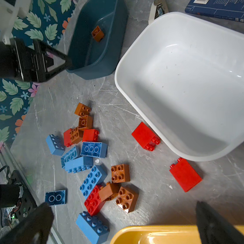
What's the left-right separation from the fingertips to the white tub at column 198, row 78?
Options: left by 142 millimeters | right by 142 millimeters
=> right by 142 millimeters
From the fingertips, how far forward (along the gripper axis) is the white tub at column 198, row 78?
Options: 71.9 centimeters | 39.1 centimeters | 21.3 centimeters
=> 21.3 centimeters
